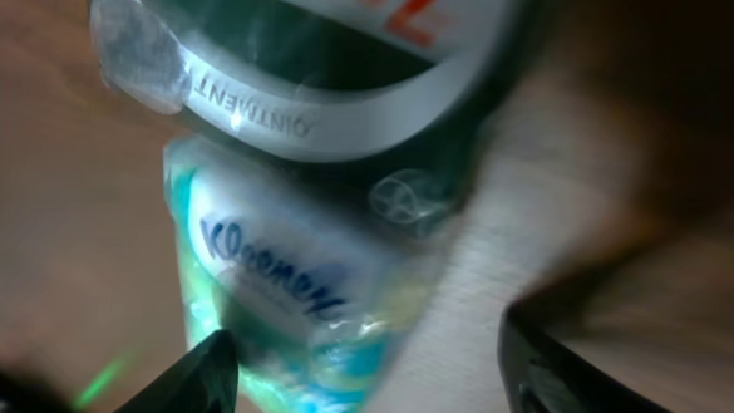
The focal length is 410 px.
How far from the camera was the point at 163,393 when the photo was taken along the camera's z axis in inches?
2.52

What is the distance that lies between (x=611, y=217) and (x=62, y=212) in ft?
0.62

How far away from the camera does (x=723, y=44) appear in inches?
2.08

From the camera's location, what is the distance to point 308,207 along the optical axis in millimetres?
62

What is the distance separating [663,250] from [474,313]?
1.61 inches

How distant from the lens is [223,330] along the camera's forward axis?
8.7 cm

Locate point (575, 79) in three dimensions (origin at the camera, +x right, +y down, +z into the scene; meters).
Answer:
(0.032, -0.019, 0.062)

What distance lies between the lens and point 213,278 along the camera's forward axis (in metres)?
0.08

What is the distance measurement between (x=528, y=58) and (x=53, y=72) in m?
0.13

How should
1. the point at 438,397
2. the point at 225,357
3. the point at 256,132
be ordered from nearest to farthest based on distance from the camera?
the point at 256,132
the point at 225,357
the point at 438,397

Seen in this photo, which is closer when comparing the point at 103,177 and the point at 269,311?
the point at 269,311

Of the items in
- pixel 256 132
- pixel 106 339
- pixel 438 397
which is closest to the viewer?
pixel 256 132

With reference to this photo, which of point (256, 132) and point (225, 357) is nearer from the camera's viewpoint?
point (256, 132)

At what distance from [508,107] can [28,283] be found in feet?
0.91

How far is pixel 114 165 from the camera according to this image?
0.13 m

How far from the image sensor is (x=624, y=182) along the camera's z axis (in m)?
0.07

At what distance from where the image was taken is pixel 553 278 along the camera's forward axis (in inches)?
3.26

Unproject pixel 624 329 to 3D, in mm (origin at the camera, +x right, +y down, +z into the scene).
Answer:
(52, 25, 83)

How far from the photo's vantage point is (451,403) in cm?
12.1

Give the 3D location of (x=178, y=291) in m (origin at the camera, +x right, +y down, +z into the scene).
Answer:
(-0.073, 0.033, 0.155)

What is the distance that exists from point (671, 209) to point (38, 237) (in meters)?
0.24

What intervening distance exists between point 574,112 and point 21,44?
0.466 ft

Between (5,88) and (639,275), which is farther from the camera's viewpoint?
(5,88)
